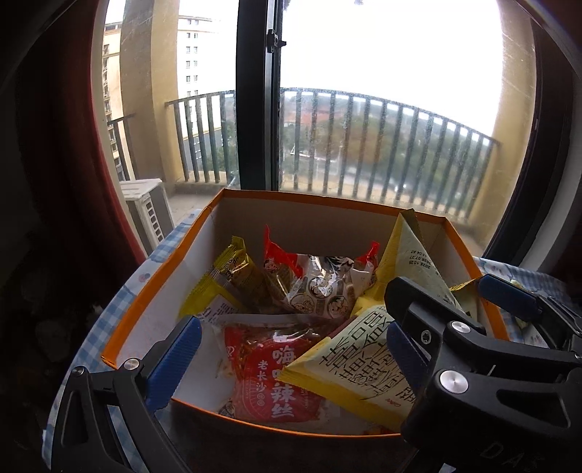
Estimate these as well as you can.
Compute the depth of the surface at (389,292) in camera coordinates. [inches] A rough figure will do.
4
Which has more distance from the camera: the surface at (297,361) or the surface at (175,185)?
surface at (175,185)
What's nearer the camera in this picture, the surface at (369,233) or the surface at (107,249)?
surface at (369,233)
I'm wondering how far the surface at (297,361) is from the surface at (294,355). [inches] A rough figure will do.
1
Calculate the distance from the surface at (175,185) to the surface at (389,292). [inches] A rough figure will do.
100
